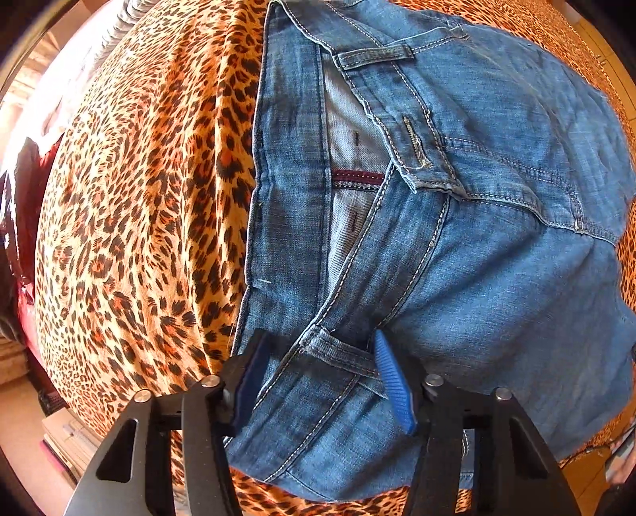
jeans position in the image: x=456, y=246
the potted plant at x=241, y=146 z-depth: not in the image
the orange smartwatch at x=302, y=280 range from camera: not in frame
